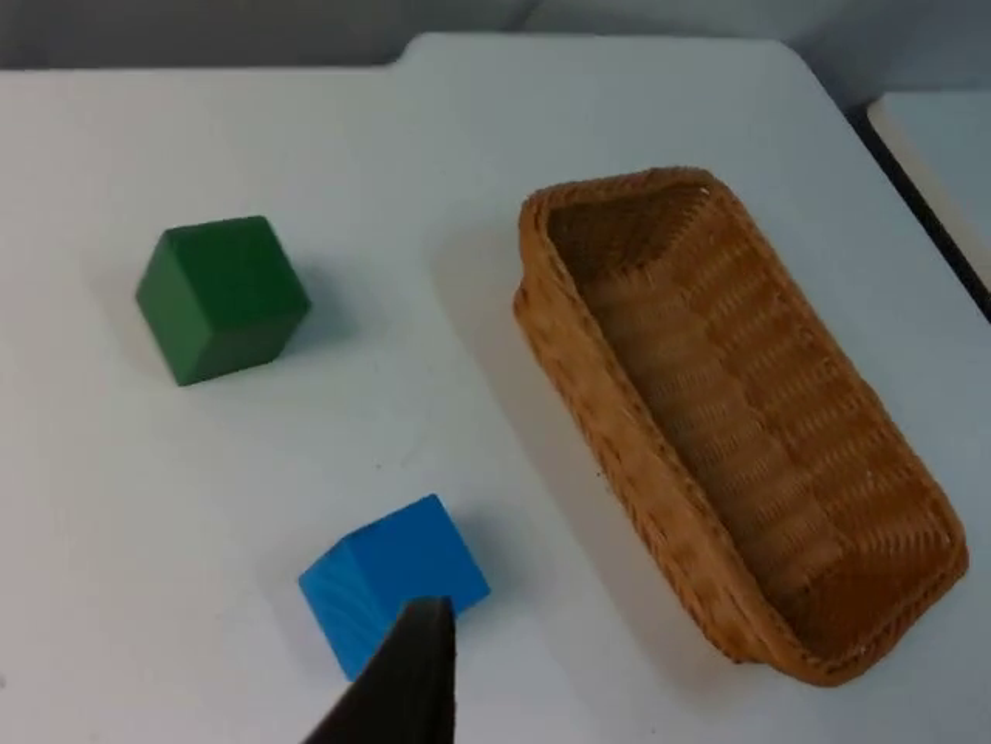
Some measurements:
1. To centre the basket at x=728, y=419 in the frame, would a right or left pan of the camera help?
right
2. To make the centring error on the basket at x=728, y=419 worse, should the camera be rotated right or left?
left
